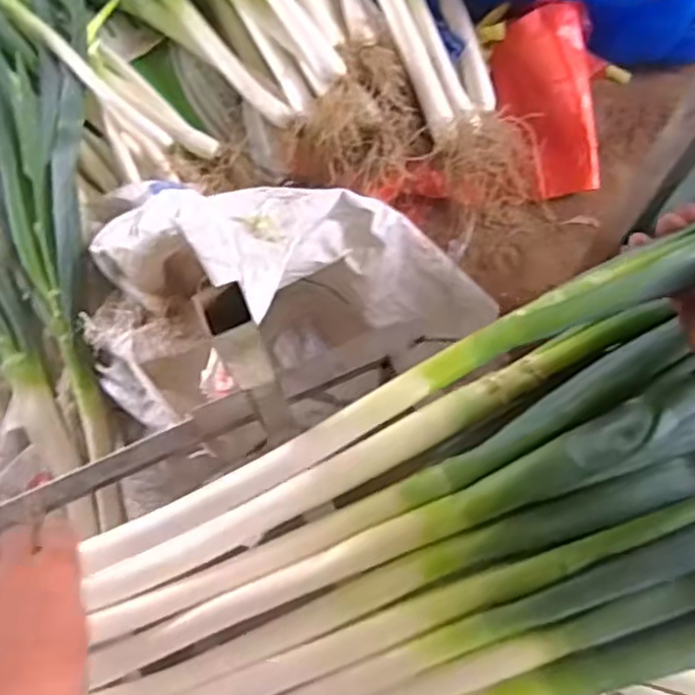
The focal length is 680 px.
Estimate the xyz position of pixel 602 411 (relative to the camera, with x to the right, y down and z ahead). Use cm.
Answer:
(18.7, 4.7, 50.3)

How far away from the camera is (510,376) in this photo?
538mm

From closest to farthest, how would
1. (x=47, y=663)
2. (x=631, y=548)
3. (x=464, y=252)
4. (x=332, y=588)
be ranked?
1. (x=47, y=663)
2. (x=631, y=548)
3. (x=332, y=588)
4. (x=464, y=252)

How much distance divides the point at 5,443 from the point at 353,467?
0.425 metres

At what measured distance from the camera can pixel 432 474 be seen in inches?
20.53

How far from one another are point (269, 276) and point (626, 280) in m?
0.281

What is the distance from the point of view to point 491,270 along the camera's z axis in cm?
83.5

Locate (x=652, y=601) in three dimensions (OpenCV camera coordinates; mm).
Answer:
(206, 171, 463)

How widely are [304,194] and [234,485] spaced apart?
287 millimetres

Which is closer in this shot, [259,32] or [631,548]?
[631,548]

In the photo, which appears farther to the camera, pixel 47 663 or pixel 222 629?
pixel 222 629

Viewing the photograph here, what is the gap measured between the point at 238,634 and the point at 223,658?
0.019 metres

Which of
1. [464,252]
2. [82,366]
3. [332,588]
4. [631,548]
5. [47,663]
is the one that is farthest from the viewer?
[464,252]

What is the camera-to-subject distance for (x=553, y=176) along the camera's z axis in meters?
0.844

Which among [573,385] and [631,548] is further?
[573,385]

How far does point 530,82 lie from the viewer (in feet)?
2.791

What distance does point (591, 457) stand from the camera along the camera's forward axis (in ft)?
1.609

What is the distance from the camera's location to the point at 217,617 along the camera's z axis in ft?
1.654

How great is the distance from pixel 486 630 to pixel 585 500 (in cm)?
11.5

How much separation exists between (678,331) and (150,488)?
19.54 inches

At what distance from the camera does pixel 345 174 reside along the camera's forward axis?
0.796 m

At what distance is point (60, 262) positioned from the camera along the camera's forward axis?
74.2cm

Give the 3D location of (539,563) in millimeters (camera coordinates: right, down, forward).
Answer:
(134, 151, 478)
